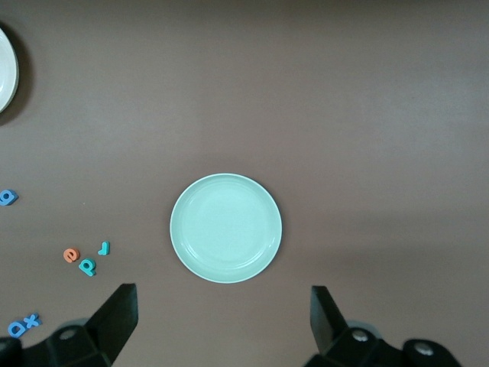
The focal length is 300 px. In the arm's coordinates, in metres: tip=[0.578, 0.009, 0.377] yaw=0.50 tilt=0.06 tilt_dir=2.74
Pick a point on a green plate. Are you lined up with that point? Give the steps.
Green plate: pixel (225, 222)
Spot straight below the gripper: (246, 203)
Offset right in the image ≈ -0.040 m
Offset up in the image ≈ -0.034 m
Image right, in the arm's axes = (cos(yaw), sin(yaw)) = (cos(0.50), sin(0.50)) = (0.878, 0.479)
Image up, in the arm's axes = (-sin(yaw), cos(yaw)) = (-0.479, 0.878)
Move = offset right · image right + offset up · image up = -0.040 · (0.878, 0.479) + (-0.034) · (-0.479, 0.878) = (-0.019, -0.049) m
Target = tip + move = (0.578, 0.009) + (-0.019, -0.049) = (0.559, -0.040) m
Length of the move = √((-0.019)² + (-0.049)²) = 0.053 m
Lined up (within 0.02 m)? 0.053 ≥ 0.02, so no
